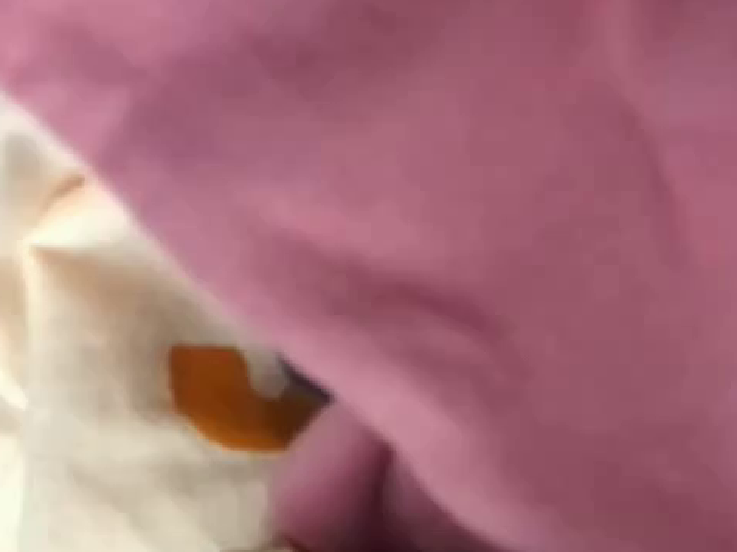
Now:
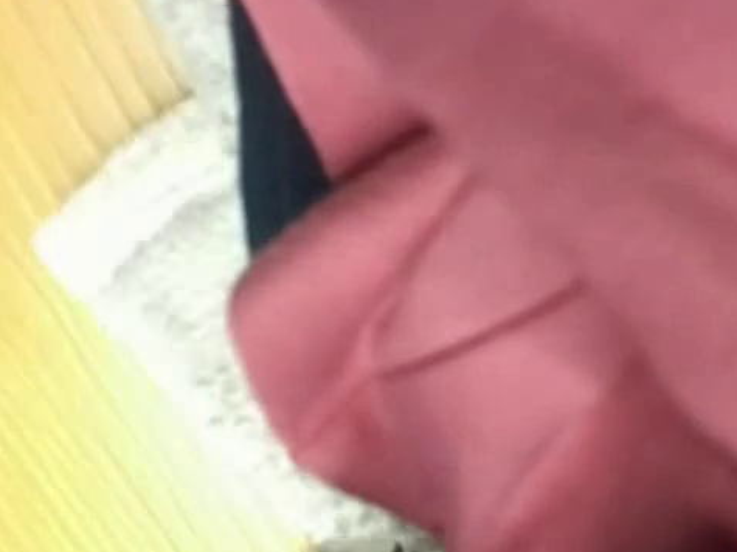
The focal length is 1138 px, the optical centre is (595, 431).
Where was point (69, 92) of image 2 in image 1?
out of view
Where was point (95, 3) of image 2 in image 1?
out of view
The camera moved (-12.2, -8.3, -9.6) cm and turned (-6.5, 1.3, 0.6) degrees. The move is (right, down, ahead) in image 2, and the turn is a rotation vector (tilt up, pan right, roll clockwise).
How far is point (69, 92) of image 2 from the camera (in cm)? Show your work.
In image 1: out of view, so can't triangulate
Estimated depth ≈ 21.6 cm
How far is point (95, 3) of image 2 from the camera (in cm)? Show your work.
In image 1: out of view, so can't triangulate
Estimated depth ≈ 20.8 cm
